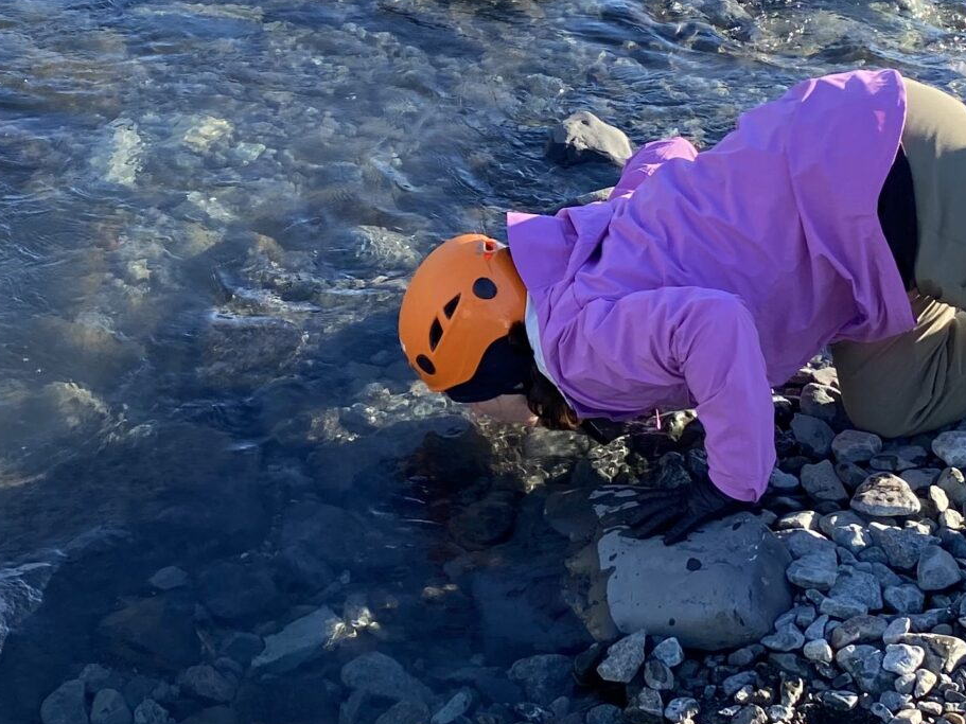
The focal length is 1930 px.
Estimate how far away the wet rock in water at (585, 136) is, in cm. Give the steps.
Edge pixels: (548, 142), (633, 148)
Physical span ≈ 31.2 cm
Apparent span = √((633 - 548)² + (148 - 142)²) = 85 px
Depth = focal length · physical span / apparent span = 1930 · 31.2 / 85 = 708.4 cm
